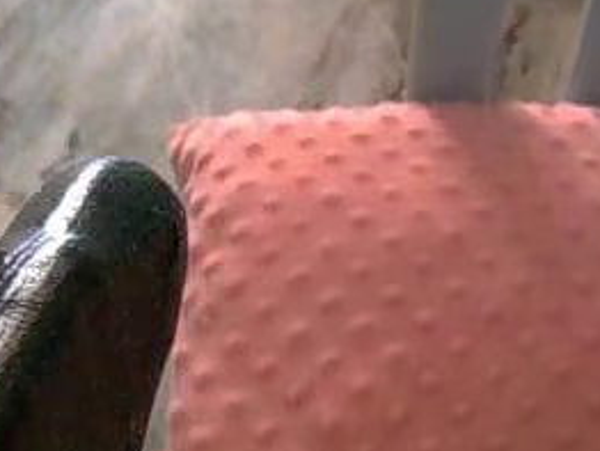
Question: what depth is point [553, 369] at
Don't use digits.
Answer: Thirty-eight centimetres.

Question: Quick one: point [214, 220] nearer the lens than point [376, 14]? Write 1 for yes and 0 for no.
Answer: 1

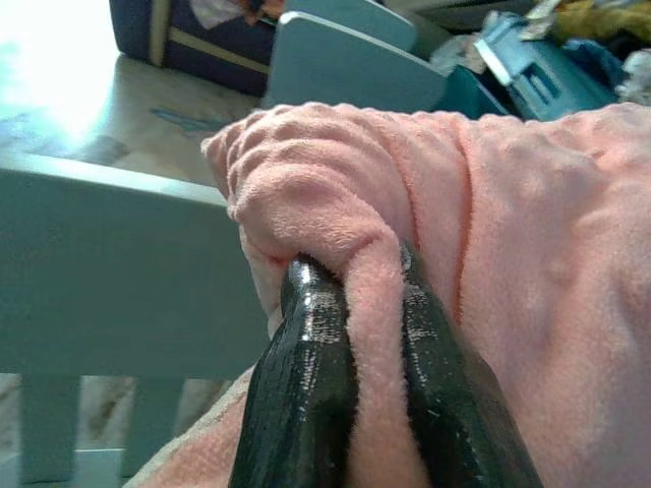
Question: what depth is point [95, 263] at
Don't use digits.
Answer: Thirty centimetres.

Question: Quick one: point [630, 115] nearer the lens than point [498, 244]? Write 1 for yes and 0 for no.
Answer: 0

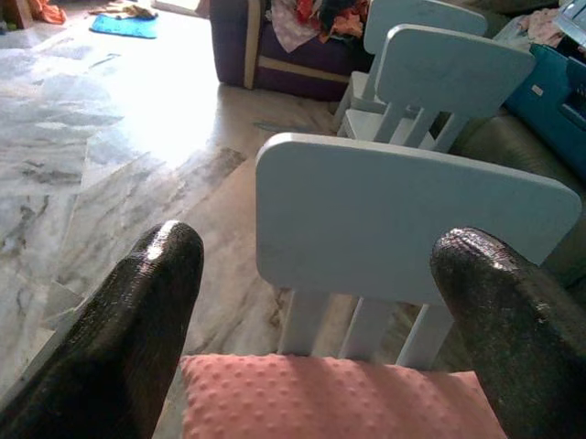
Question: what depth is point [165, 180] at
Don't use digits.
Answer: One hundred twenty-two centimetres.

Question: Quick one: point [507, 377] nearer the lens than point [265, 257]? Write 1 for yes and 0 for no.
Answer: 1

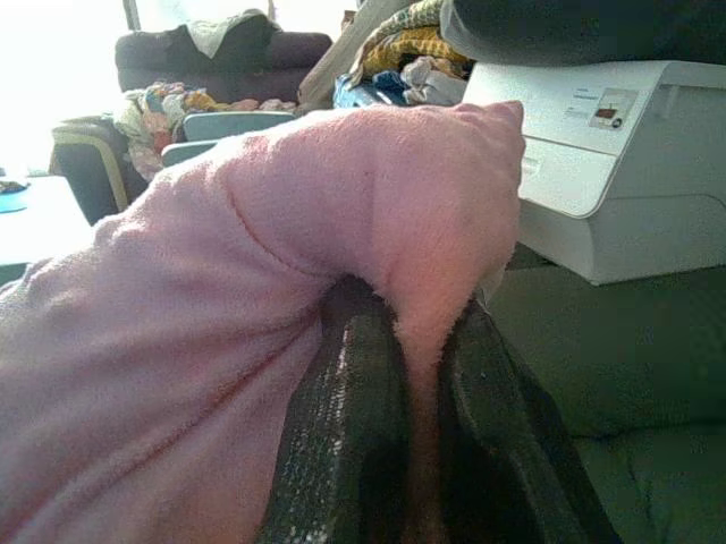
Question: what depth is point [159, 472] at
Don't use digits.
Answer: Eight centimetres.

